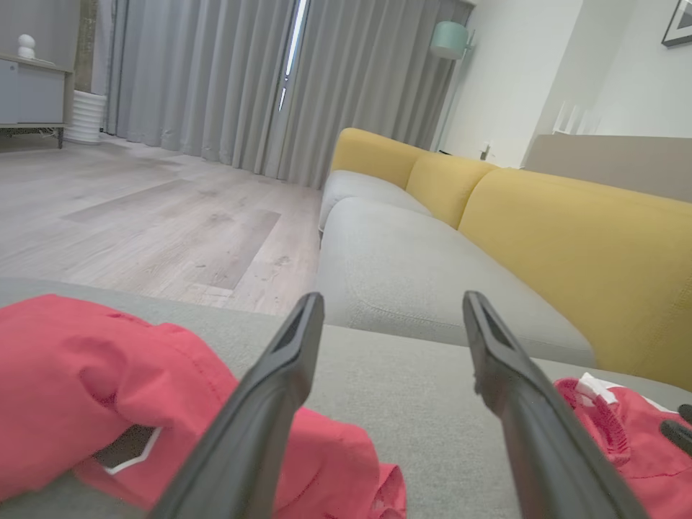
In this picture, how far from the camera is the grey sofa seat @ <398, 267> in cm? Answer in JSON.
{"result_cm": 74.9}
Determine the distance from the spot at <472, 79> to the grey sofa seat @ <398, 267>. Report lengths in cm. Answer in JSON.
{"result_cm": 270.1}
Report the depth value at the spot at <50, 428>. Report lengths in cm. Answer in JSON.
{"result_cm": 15.6}
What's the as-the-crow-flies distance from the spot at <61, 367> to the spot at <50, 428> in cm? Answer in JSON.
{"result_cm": 2.6}
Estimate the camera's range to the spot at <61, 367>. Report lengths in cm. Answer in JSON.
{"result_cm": 16.6}
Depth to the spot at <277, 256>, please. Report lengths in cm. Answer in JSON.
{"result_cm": 163.5}
